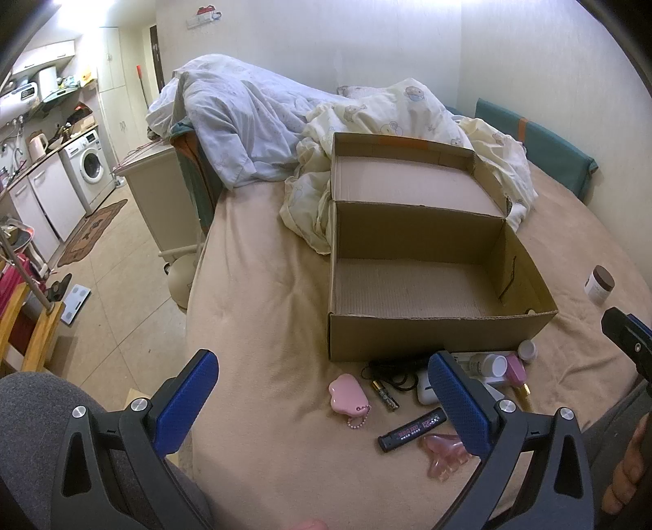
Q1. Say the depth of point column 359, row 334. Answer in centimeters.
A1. approx. 22.9 centimeters

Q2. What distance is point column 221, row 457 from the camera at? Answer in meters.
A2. approx. 0.201 meters

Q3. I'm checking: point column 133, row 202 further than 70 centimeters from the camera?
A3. yes

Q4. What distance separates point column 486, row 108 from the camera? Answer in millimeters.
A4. approx. 1052 millimeters

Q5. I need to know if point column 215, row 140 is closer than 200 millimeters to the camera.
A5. no

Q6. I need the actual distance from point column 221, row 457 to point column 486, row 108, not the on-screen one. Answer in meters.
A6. approx. 1.888 meters

